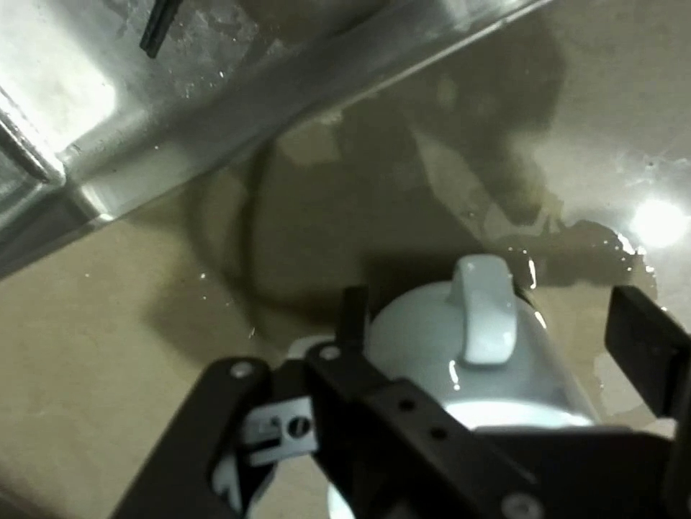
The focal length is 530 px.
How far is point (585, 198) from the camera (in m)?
0.18
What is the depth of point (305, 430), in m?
0.12
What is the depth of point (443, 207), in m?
0.19
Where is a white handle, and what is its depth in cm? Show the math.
Location: (482, 280)
Edges: (476, 254), (489, 364)
Span in pixels = sqrt((489 - 476)^2 + (364 - 254)^2) = 111 px
True span ≈ 3.1 cm
Distance from the camera = focal length * true span / span in pixels = 530 * 3.1 / 111 = 14.8 cm
